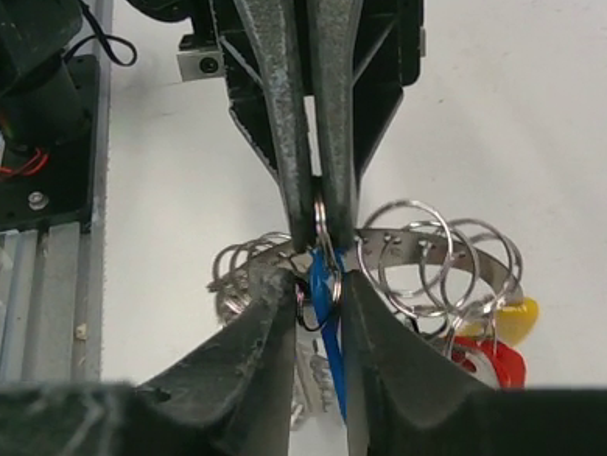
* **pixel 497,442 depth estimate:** 32 millimetres
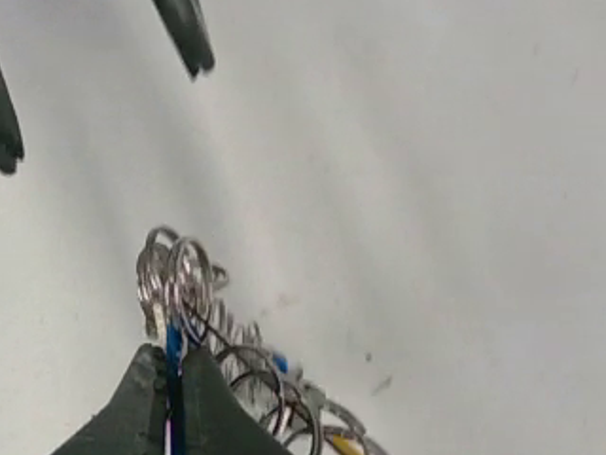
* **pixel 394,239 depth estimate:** 426 millimetres
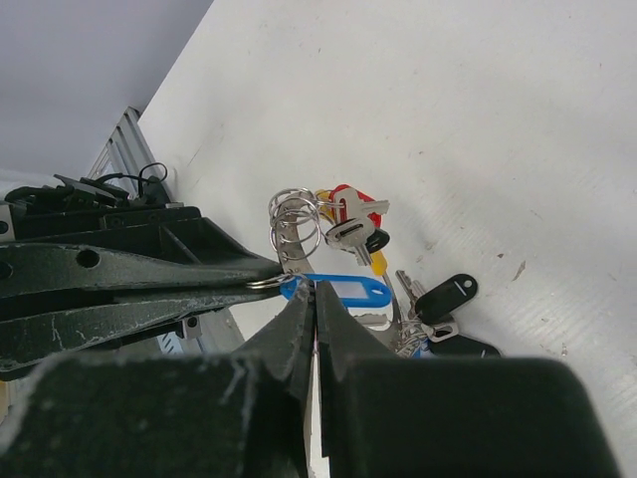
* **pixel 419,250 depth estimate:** 311 millimetres
